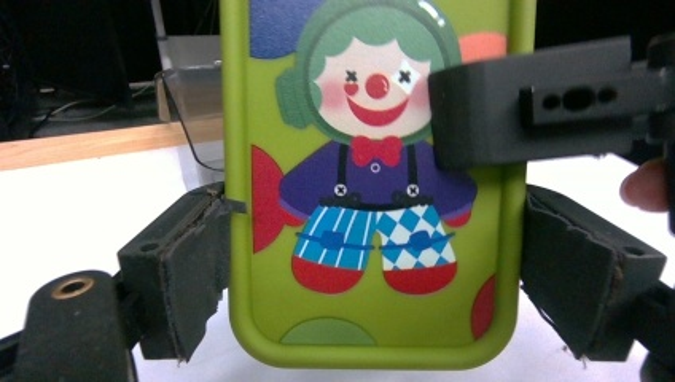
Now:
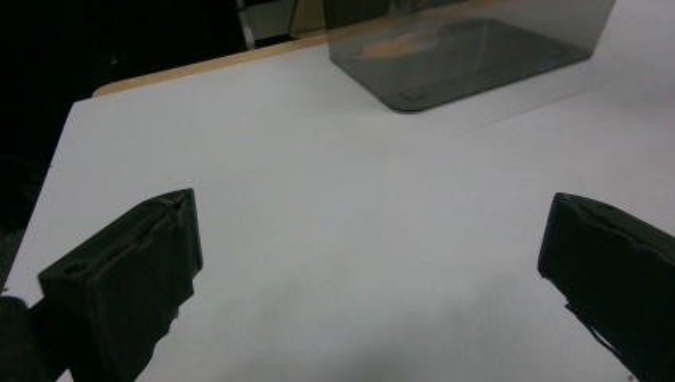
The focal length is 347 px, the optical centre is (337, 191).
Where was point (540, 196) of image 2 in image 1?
out of view
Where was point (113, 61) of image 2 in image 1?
out of view
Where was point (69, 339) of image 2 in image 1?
on the gripper
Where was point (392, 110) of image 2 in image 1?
hidden
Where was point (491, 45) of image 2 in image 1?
hidden
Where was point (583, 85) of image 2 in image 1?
hidden
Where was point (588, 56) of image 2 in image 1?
hidden
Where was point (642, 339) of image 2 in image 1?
on the gripper
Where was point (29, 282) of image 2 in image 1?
out of view
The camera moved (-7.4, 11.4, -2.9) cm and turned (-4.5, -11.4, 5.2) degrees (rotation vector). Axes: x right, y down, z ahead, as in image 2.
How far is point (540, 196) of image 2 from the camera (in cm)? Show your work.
Same point in image 1: out of view, so can't triangulate
Depth by eye ~ 20.3 cm
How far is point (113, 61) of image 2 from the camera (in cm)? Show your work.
Same point in image 1: out of view, so can't triangulate
Depth by eye ~ 142.5 cm
